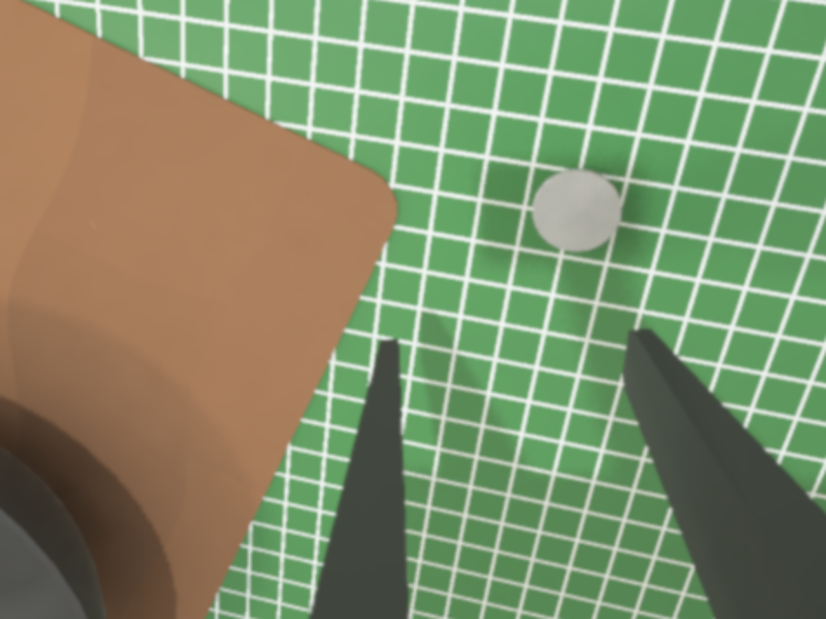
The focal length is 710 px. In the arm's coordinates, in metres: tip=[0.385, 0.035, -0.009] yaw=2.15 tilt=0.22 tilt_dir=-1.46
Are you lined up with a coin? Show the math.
Coin: pixel (576, 209)
Going straight down, the gripper lands at: (518, 277)
Gap right in the picture ≈ 0.013 m
Gap up in the picture ≈ 0.019 m
Picture right, in the arm's axes = (cos(yaw), sin(yaw)) = (cos(2.15), sin(2.15)) = (-0.547, 0.837)
Picture up, in the arm's axes = (-sin(yaw), cos(yaw)) = (-0.837, -0.547)
Move = gap right × picture right + gap up × picture up = 0.013 × (-0.547, 0.837) + 0.019 × (-0.837, -0.547) = (-0.023, 0.000) m
New position = tip + move = (0.385, 0.035) + (-0.023, 0.000) = (0.362, 0.035) m
Distance to move = √((-0.023)² + 0.000²) = 0.023 m
Lined up (within 0.02 m)? 0.023 ≥ 0.02, so no
